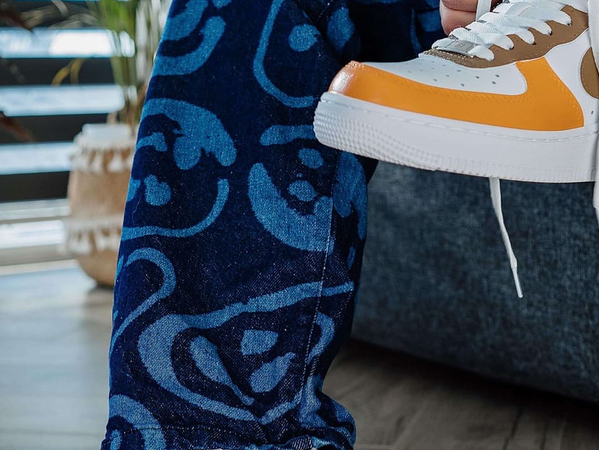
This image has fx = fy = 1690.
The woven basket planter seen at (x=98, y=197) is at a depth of 2.42 m.
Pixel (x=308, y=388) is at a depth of 1.06 m.
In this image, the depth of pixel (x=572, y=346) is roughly 1.51 m.
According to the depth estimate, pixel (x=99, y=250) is 2.44 m from the camera.
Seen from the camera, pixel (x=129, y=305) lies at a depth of 1.05 m.
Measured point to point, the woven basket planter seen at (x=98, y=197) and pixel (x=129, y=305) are 1.40 m apart.
